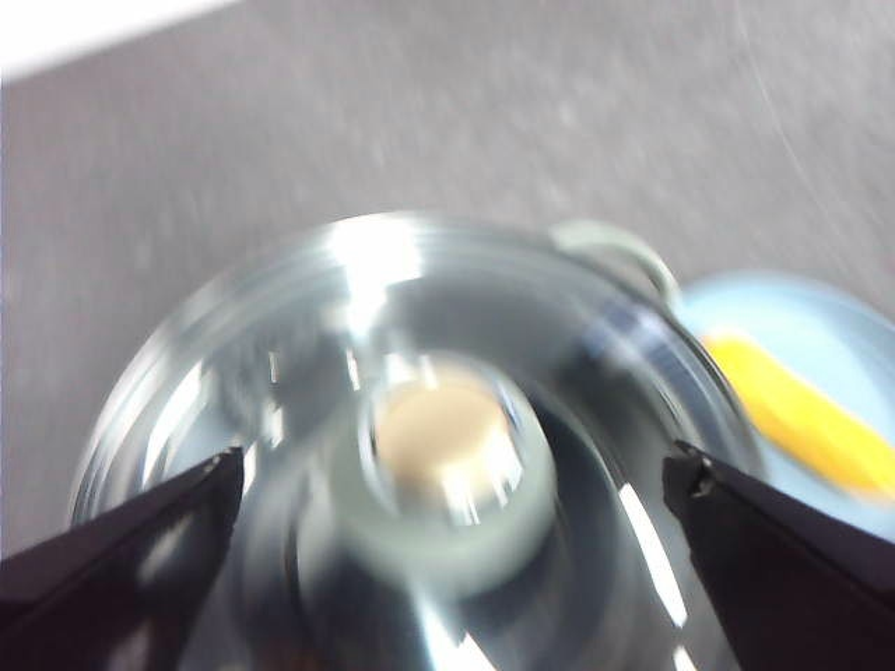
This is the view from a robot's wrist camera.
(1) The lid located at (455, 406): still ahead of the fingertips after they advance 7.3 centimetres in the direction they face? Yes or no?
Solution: No.
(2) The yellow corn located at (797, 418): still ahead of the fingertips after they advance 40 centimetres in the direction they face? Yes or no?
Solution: No.
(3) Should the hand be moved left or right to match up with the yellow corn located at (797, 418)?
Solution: right
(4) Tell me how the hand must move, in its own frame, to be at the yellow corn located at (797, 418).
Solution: Right by 19.2 centimetres, then down by 9.9 centimetres, then forward by 20.8 centimetres.
